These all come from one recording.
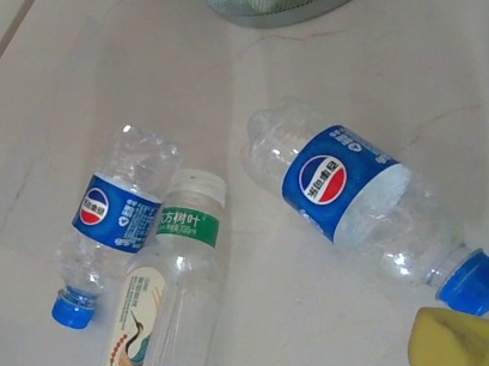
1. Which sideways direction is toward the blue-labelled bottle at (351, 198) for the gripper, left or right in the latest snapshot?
Right
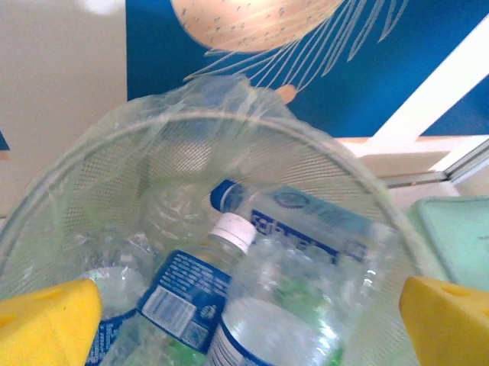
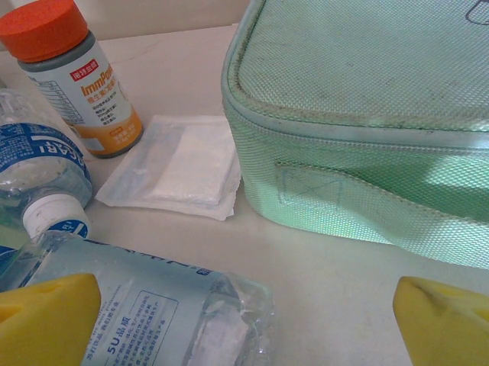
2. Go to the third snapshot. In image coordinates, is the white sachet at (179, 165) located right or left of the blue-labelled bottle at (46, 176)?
Right
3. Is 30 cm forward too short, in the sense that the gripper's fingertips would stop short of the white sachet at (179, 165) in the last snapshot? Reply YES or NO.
NO
